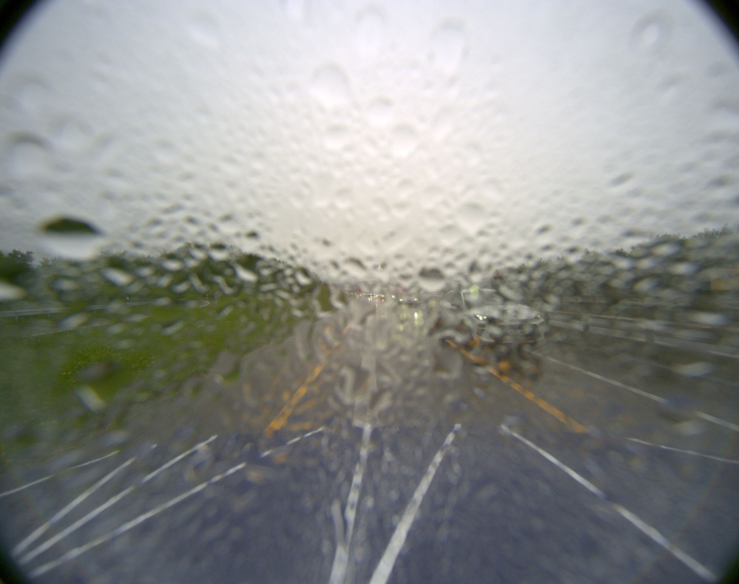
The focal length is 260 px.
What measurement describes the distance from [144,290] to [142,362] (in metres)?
71.1

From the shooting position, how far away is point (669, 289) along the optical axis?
32978mm

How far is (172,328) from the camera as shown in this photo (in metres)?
12.4

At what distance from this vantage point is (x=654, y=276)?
112 feet

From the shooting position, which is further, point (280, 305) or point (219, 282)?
point (219, 282)

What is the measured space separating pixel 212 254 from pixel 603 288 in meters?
78.7

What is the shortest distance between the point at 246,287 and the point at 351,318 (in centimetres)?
5601

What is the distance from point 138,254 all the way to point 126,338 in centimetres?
7962

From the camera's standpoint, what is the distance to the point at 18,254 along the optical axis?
20.2 meters

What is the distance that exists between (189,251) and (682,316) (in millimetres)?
76772

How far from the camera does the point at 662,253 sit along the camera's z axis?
33.8 meters

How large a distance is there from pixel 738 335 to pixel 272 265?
262 ft

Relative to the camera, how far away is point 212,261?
193 feet

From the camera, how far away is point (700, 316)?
32.9 feet

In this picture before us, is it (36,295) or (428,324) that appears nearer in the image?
(428,324)

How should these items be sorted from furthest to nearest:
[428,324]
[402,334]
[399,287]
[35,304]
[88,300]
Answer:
[399,287] → [88,300] → [35,304] → [428,324] → [402,334]

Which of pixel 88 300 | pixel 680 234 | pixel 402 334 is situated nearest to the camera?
pixel 402 334

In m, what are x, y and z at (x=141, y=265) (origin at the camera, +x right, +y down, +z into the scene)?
(-56.37, -7.32, 63.76)

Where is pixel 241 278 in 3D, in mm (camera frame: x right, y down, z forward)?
(-32616, -4100, 65234)

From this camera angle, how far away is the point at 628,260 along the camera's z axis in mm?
37117

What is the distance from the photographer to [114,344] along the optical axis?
8.75m

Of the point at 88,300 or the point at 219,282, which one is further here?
the point at 219,282

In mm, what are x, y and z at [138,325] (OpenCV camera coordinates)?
(-11313, 1474, 12658)
